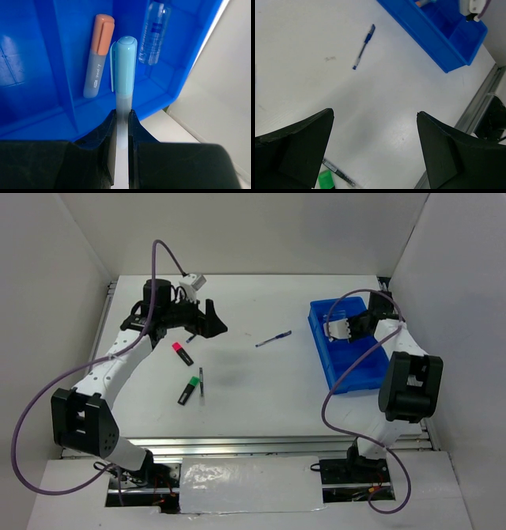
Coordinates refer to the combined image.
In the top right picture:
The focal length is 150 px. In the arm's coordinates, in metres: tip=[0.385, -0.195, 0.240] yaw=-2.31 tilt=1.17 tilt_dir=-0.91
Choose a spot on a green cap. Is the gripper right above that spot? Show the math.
Green cap: at (326, 179)
Where the gripper would land: (340, 126)
Error right in the image: about -0.023 m
Error up in the image: about -0.107 m
Image right, in the arm's axes = (cos(yaw), sin(yaw)) = (cos(-2.31), sin(-2.31)) = (-0.674, -0.739)
Image up, in the arm's axes = (-sin(yaw), cos(yaw)) = (0.739, -0.674)
Move = error right * image right + error up * image up = -0.023 * (-0.674, -0.739) + (-0.107) * (0.739, -0.674) = (-0.064, 0.089) m
New position = tip + move = (0.385, -0.195) + (-0.064, 0.089) = (0.321, -0.106) m
Length of the move = sqrt((-0.064)^2 + 0.089^2) = 0.110 m
Lined up (within 0.02 m)? 0.110 >= 0.02, so no
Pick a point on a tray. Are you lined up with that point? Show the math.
Tray: at (431, 35)
Where the gripper would land: (340, 126)
Error right in the image: about 0.228 m
Error up in the image: about 0.259 m
Image right, in the arm's axes = (cos(yaw), sin(yaw)) = (cos(-2.31), sin(-2.31)) = (-0.674, -0.739)
Image up, in the arm's axes = (-sin(yaw), cos(yaw)) = (0.739, -0.674)
Move = error right * image right + error up * image up = 0.228 * (-0.674, -0.739) + 0.259 * (0.739, -0.674) = (0.038, -0.343) m
New position = tip + move = (0.385, -0.195) + (0.038, -0.343) = (0.423, -0.538) m
Length of the move = sqrt(0.038^2 + (-0.343)^2) = 0.345 m
Lined up (within 0.02 m)? 0.345 >= 0.02, so no
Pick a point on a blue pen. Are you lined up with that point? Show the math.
Blue pen: at (364, 46)
Where the gripper would land: (340, 126)
Error right in the image: about 0.044 m
Error up in the image: about 0.210 m
Image right, in the arm's axes = (cos(yaw), sin(yaw)) = (cos(-2.31), sin(-2.31)) = (-0.674, -0.739)
Image up, in the arm's axes = (-sin(yaw), cos(yaw)) = (0.739, -0.674)
Move = error right * image right + error up * image up = 0.044 * (-0.674, -0.739) + 0.210 * (0.739, -0.674) = (0.126, -0.174) m
New position = tip + move = (0.385, -0.195) + (0.126, -0.174) = (0.511, -0.369) m
Length of the move = sqrt(0.126^2 + (-0.174)^2) = 0.215 m
Lined up (within 0.02 m)? 0.215 >= 0.02, so no
